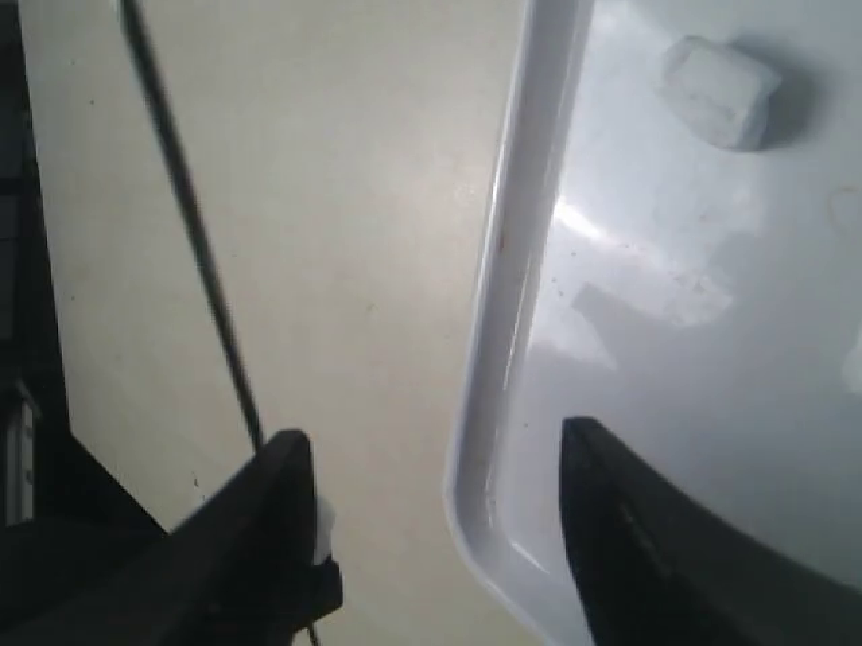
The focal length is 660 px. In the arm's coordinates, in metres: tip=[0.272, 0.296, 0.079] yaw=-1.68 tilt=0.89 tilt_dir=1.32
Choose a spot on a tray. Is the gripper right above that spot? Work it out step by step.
Tray: pixel (671, 279)
Going straight down, the gripper lands at: (698, 372)
Gap right in the image ≈ -0.011 m
Gap up in the image ≈ 0.023 m
Image right, in the arm's axes = (cos(yaw), sin(yaw)) = (cos(-1.68), sin(-1.68)) = (-0.109, -0.994)
Image up, in the arm's axes = (-sin(yaw), cos(yaw)) = (0.994, -0.109)
Move = gap right * image right + gap up * image up = -0.011 * (-0.109, -0.994) + 0.023 * (0.994, -0.109) = (0.024, 0.008) m
New position = tip + move = (0.272, 0.296) + (0.024, 0.008) = (0.296, 0.304) m
Distance to move = sqrt(0.024^2 + 0.008^2) = 0.025 m
Lined up (within 0.02 m)? 0.025 >= 0.02, so no
